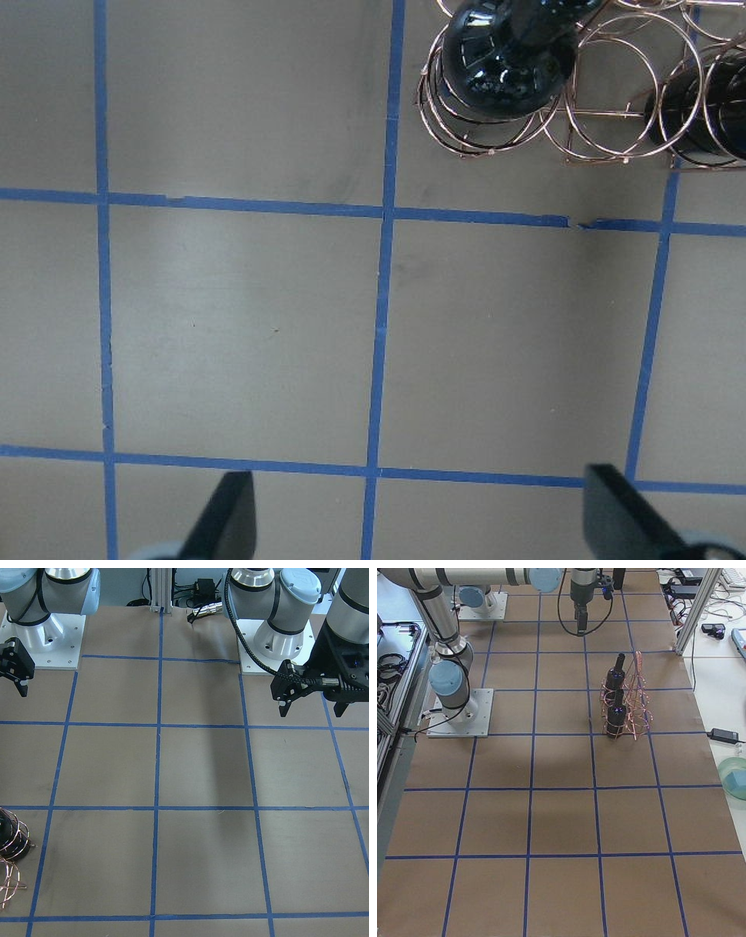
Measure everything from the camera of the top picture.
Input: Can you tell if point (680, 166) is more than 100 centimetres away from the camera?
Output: no
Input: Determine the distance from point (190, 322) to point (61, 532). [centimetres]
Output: My estimate is 25.1 centimetres.
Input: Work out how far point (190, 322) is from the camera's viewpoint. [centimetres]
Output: Point (190, 322) sits about 47.9 centimetres away.
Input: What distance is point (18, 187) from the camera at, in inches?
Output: Close to 18.1 inches.
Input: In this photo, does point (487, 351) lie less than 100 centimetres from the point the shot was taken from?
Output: yes
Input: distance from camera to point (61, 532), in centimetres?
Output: 51.6 centimetres.
